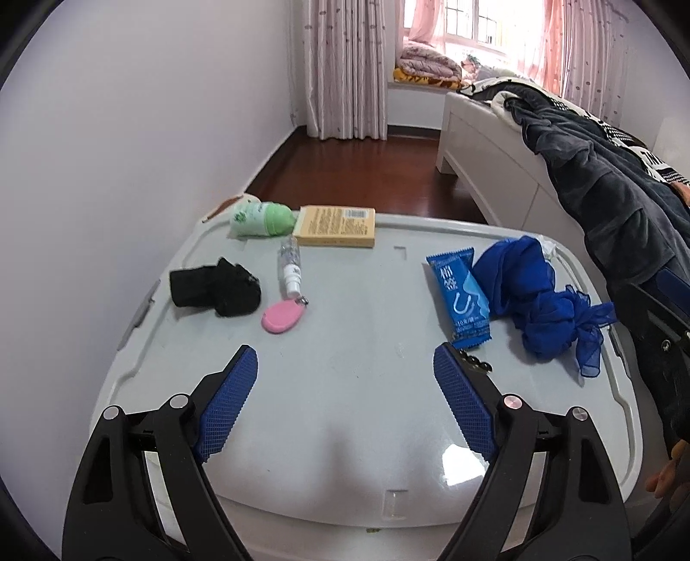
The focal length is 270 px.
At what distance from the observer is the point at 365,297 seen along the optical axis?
29.9 cm

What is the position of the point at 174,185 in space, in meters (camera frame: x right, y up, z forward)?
(-0.480, 0.263, 0.589)

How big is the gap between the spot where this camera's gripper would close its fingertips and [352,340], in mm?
134

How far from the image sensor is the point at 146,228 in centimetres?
50.2

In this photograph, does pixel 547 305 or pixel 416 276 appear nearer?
pixel 547 305

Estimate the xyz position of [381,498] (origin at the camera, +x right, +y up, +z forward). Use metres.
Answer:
(0.027, -0.170, 0.155)

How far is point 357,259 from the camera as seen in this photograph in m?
0.337

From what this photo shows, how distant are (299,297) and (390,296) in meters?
0.101

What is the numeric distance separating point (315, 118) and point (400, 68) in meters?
0.739

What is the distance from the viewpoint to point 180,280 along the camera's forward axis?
262 millimetres

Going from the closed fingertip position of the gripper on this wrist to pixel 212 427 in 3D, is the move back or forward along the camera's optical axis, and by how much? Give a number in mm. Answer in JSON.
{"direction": "back", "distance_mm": 64}

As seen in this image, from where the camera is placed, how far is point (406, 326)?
272 millimetres

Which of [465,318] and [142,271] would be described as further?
[142,271]

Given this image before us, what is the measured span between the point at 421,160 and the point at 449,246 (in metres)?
1.435

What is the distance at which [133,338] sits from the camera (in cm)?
24.2

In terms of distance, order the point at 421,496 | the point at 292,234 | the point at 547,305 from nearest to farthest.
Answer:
1. the point at 421,496
2. the point at 547,305
3. the point at 292,234

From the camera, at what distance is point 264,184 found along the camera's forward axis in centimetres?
125.6

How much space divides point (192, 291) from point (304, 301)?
0.129 m

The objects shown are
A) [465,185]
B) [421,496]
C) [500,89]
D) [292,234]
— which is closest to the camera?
[421,496]

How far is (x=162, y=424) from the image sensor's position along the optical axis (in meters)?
0.055

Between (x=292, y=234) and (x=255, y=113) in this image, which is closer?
(x=292, y=234)

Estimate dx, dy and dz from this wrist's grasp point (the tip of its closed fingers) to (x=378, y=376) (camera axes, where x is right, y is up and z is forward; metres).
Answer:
(0.029, -0.054, 0.104)

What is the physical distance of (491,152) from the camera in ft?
2.458

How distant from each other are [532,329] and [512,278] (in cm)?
6.0

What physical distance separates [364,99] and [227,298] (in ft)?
5.892

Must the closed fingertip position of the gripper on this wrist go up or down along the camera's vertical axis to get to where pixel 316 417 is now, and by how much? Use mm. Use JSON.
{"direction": "down", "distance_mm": 83}

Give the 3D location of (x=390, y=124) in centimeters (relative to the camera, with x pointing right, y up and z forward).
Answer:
(32.6, 118.6, 176.2)
